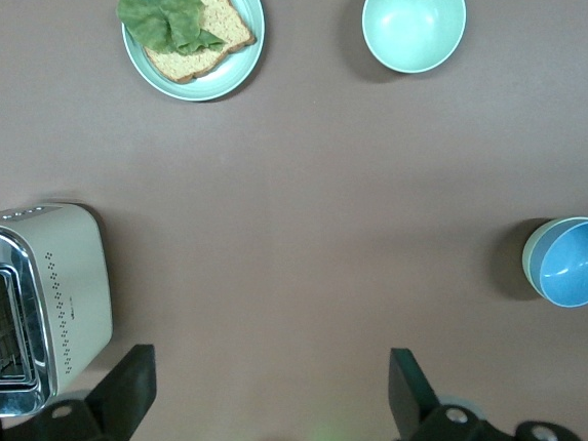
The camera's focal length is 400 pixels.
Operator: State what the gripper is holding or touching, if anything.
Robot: Nothing.
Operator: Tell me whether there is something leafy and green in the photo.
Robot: Yes, there is.
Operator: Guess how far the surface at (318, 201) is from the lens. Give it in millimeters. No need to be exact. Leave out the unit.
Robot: 619
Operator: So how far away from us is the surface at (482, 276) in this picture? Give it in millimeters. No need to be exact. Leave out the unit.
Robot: 638
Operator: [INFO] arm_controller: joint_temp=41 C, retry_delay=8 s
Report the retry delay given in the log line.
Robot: The retry delay is 8 s.
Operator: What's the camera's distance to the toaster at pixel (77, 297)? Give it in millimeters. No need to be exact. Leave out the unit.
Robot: 548
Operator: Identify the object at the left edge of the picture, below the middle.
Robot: It is a white and chrome toaster.
